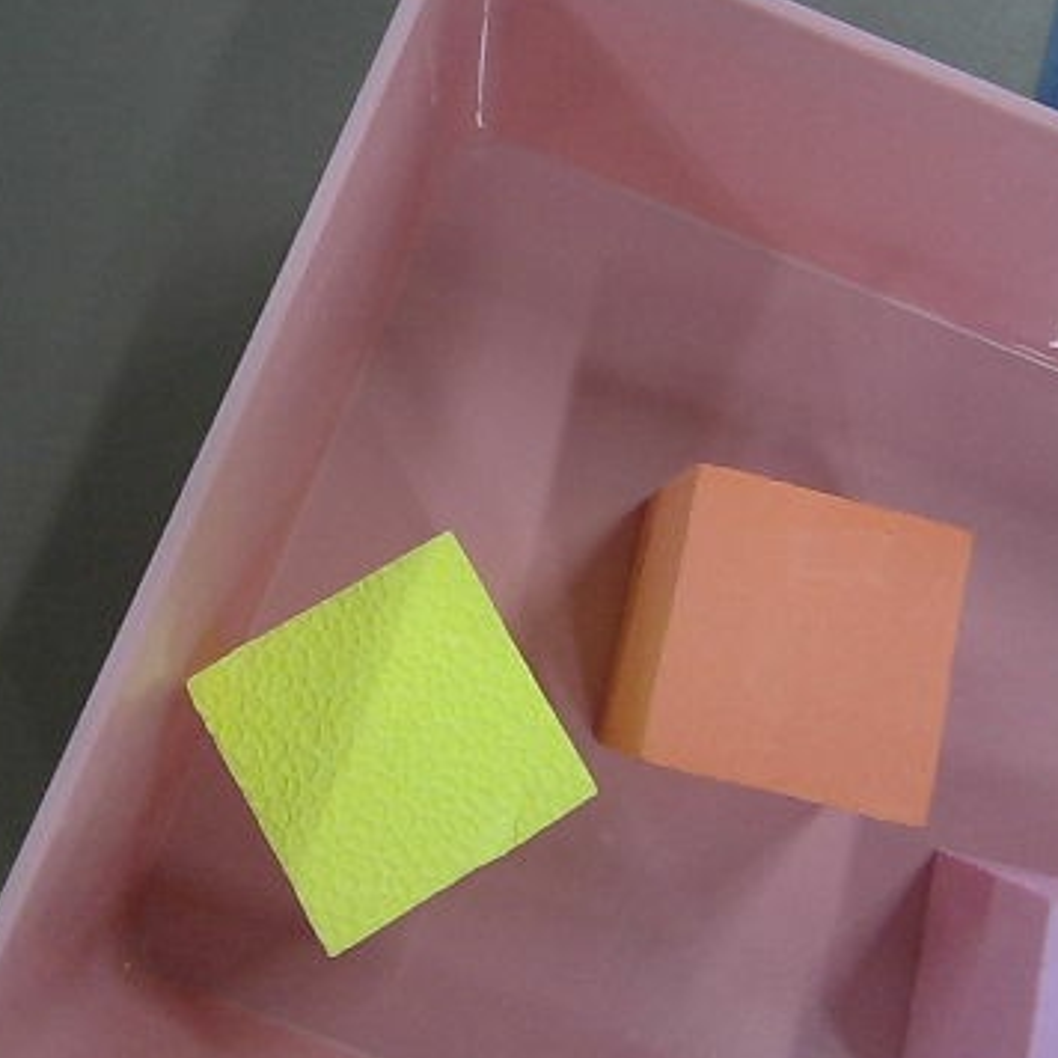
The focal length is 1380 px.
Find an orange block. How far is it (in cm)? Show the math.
Location: (786, 646)
Opposite edges: (758, 785), (828, 496)
Size in the image = √((828 - 758)² + (785 - 496)²) = 297 px
Real size ≈ 6.1 cm
Depth = focal length · real size / size in the image = 1380 · 6.1 / 297 = 28.3 cm
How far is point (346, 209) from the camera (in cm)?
26.8
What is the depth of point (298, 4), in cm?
36.4
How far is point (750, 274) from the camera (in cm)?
36.1
